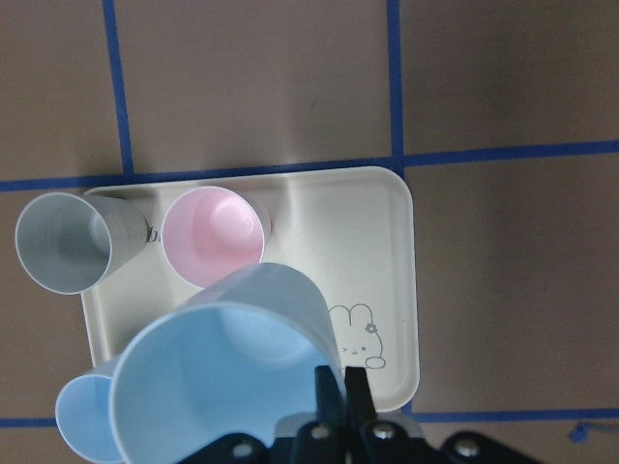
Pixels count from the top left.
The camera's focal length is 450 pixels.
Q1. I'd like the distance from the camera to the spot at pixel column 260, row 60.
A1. 0.381 m

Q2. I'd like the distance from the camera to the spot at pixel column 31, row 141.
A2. 0.411 m

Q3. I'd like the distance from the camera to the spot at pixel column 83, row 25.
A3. 0.388 m

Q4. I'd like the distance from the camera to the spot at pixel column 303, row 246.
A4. 0.404 m

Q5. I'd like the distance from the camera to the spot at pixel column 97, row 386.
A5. 0.368 m

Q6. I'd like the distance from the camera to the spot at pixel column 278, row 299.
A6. 0.160 m

